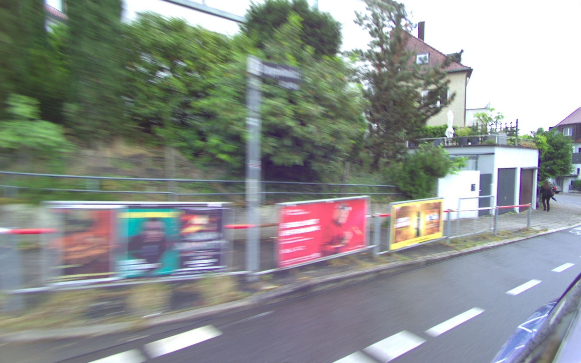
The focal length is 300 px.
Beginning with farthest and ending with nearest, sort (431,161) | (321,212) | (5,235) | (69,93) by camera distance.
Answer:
1. (431,161)
2. (69,93)
3. (321,212)
4. (5,235)

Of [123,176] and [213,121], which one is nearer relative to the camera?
[123,176]

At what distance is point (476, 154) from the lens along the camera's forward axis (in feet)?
38.0

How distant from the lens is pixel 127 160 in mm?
5950

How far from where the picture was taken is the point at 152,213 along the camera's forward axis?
11.5 ft

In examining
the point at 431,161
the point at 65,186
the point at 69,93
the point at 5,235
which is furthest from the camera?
the point at 431,161

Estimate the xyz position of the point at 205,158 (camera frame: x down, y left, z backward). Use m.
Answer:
(-0.44, 1.87, -6.95)

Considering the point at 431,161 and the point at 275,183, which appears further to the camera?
the point at 431,161

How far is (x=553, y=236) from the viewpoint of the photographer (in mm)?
8904

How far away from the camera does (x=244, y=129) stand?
17.7 ft

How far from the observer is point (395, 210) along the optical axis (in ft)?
18.5

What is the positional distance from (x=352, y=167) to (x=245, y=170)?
419 cm

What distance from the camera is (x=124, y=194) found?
5341 millimetres

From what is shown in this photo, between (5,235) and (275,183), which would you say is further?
(275,183)

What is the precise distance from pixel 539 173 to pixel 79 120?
2077cm

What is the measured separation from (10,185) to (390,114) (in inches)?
356

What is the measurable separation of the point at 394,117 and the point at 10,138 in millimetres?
8696

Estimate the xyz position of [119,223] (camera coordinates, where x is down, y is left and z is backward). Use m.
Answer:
(0.49, 1.88, -3.37)

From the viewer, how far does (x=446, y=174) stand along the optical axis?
33.9 feet

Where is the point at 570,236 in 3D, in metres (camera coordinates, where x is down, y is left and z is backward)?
(1.68, -8.54, -9.04)

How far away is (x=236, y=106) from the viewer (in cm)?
566

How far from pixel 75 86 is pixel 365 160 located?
8197 mm

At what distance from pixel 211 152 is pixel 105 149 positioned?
6.83 feet
